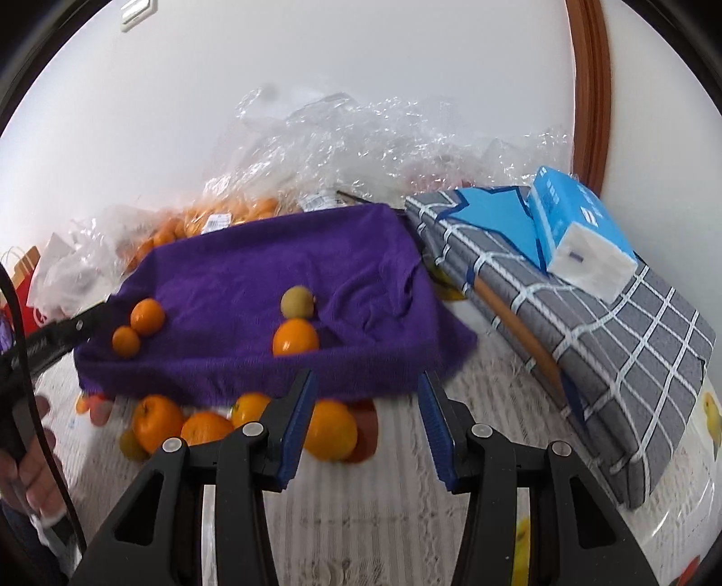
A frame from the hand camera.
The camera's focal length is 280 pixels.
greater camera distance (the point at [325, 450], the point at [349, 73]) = The point at [349, 73].
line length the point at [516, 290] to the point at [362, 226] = 18.5 cm.
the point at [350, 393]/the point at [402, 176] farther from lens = The point at [402, 176].
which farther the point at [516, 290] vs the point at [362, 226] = The point at [362, 226].
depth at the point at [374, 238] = 28.4 cm.
